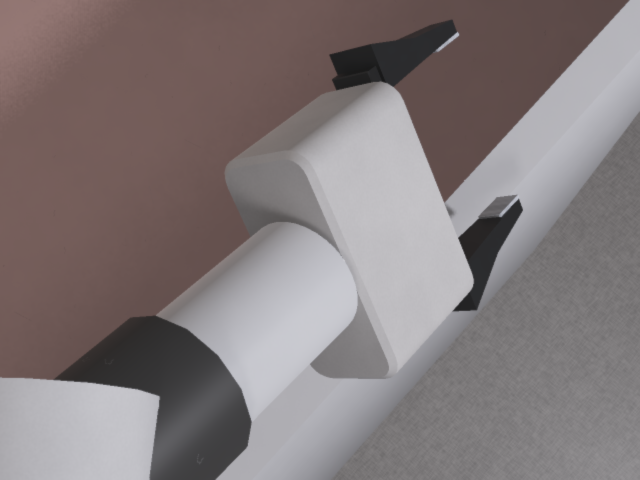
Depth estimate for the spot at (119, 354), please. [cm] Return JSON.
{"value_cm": 33.4}
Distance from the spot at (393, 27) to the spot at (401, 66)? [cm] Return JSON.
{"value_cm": 46.2}
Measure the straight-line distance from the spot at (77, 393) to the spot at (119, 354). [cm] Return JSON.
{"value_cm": 4.1}
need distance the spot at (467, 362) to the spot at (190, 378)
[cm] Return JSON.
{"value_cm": 138.1}
